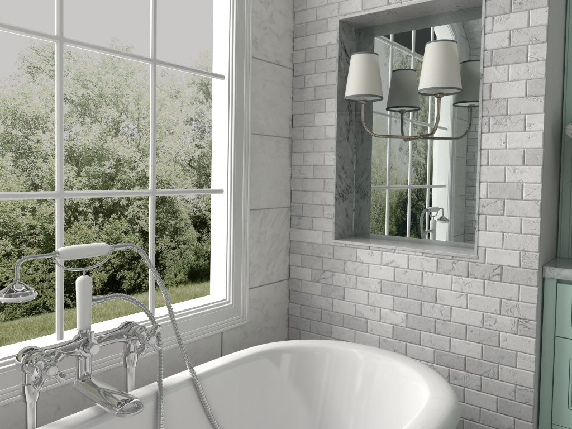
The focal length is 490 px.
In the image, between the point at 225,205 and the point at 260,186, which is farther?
the point at 260,186

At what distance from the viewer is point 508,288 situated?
198 cm

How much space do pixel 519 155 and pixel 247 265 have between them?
4.22ft

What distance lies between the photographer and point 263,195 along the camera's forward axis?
2.47 metres

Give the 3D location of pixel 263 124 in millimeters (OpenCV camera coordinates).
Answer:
(-109, -340, 2447)

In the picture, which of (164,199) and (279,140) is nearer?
(279,140)

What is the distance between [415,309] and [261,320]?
0.76 m

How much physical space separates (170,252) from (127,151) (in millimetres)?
1879

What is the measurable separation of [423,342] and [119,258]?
6.34m

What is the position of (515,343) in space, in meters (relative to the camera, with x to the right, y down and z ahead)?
(0.91, 0.60, 1.97)

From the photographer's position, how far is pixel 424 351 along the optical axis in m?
2.20

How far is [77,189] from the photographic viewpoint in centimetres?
708

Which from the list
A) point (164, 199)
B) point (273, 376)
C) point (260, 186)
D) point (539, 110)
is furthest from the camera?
point (164, 199)

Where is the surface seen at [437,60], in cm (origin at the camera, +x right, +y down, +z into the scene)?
(62, -55, 203)

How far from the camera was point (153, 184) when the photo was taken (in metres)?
1.97

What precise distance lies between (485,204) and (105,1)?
6.96 metres

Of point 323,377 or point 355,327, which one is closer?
point 323,377

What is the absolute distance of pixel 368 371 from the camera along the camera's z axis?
2.02 m

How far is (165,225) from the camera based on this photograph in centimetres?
834

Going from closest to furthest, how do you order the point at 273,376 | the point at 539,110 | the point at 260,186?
1. the point at 539,110
2. the point at 273,376
3. the point at 260,186

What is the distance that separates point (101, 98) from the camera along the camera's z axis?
7.33m

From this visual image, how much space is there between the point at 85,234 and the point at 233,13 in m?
5.81

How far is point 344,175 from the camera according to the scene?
2.53m
